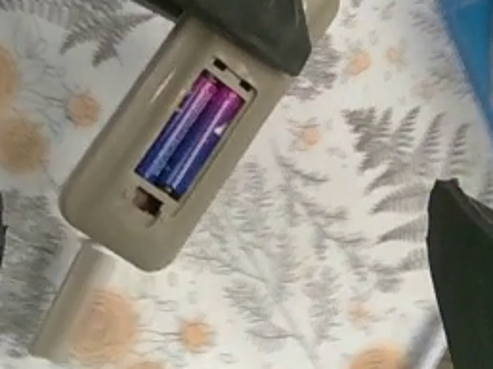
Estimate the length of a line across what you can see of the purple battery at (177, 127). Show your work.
Real size ≈ 4.3 cm
Endpoints: (143, 176), (213, 76)
Size in pixels = √((213 - 143)² + (176 - 76)²) = 122 px
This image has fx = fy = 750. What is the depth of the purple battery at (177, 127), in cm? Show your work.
Depth = focal length · real size / size in pixels = 750 · 4.3 / 122 = 26.4 cm
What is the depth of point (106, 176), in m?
0.261
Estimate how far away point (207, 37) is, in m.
0.269
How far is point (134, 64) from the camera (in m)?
0.422
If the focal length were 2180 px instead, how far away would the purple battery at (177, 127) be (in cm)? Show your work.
Depth = focal length · real size / size in pixels = 2180 · 4.3 / 122 = 76.8 cm
